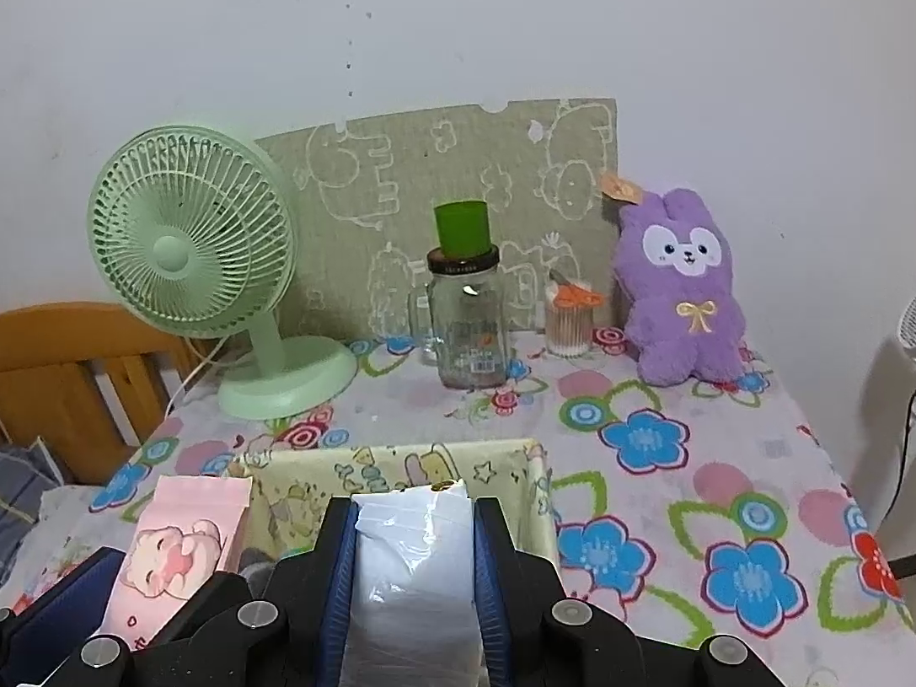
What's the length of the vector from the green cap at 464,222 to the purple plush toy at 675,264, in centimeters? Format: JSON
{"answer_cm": 21.9}
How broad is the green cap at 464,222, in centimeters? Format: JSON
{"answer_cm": 4.8}
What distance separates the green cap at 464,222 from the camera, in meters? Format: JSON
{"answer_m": 0.461}
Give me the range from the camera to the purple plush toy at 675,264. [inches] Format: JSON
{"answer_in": 18.4}
